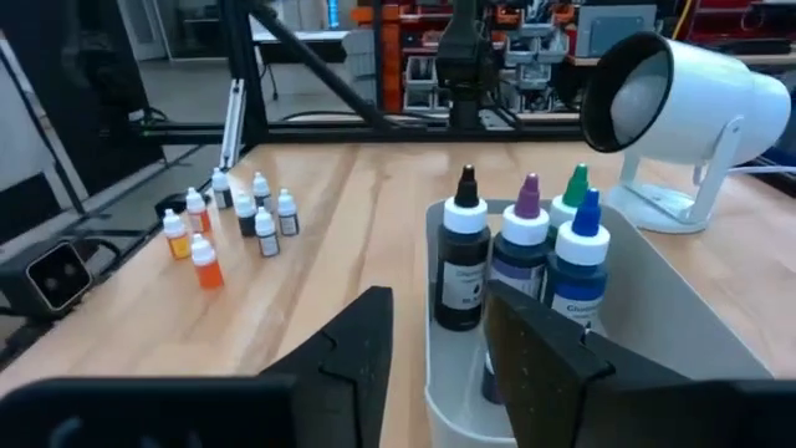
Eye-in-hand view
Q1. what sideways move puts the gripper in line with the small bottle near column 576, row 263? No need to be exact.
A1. Right by 3 in

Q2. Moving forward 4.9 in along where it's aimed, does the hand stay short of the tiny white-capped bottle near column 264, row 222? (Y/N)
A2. Y

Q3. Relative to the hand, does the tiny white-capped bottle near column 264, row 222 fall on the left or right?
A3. Left

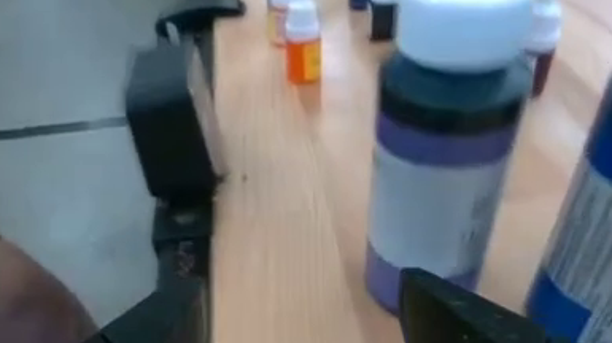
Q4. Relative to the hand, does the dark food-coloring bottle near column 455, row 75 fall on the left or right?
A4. Right

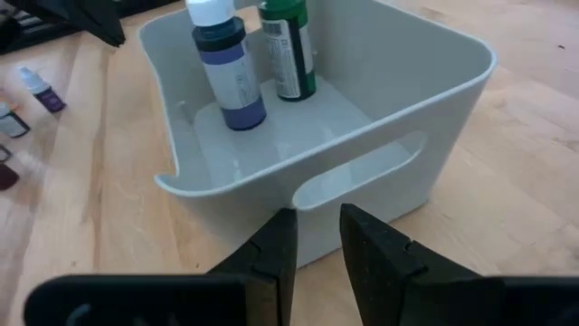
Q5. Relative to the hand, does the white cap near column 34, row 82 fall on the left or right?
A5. Left

